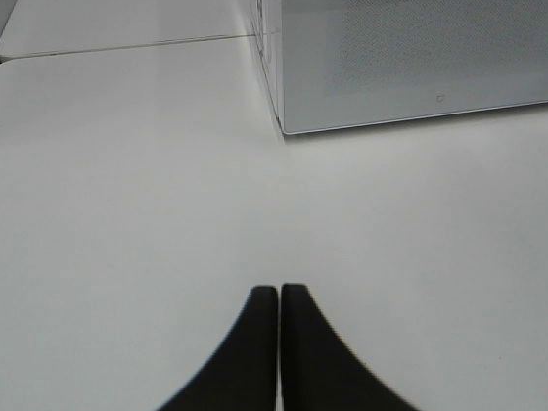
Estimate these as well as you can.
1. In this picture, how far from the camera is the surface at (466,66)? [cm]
50cm
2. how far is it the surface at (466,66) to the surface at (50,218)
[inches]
18in
